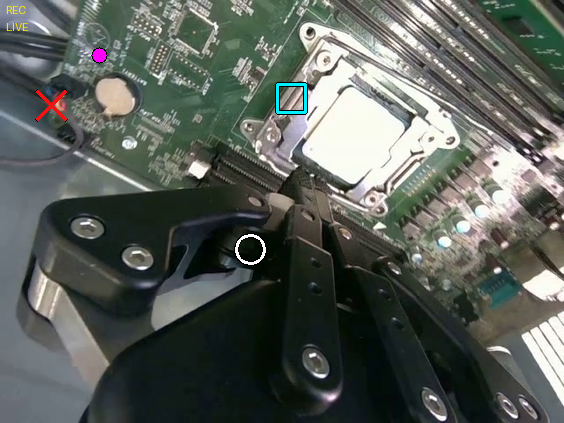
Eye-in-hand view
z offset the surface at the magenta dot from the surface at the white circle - 6 centimeters.
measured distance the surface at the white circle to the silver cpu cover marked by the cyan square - 9 centimeters.
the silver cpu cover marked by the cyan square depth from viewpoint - 17 centimeters.
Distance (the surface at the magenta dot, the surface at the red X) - 4 centimeters.
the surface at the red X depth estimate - 19 centimeters.
